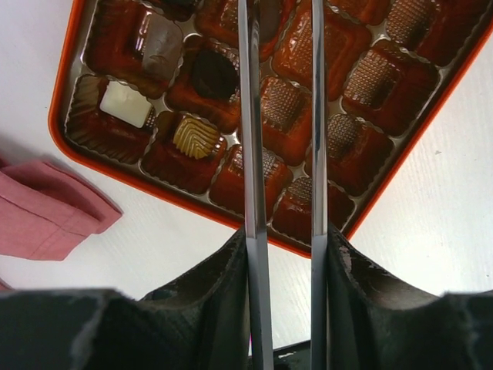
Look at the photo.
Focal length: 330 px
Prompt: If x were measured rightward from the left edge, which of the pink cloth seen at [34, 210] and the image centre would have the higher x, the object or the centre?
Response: The centre.

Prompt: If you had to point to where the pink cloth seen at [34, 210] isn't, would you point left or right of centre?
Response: Right.

